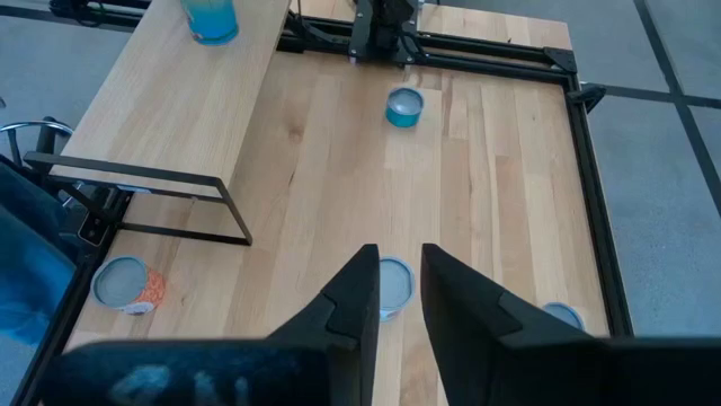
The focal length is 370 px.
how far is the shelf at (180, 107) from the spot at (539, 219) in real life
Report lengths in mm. 546
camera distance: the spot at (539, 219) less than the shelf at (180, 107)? no
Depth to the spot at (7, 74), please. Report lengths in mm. 1672
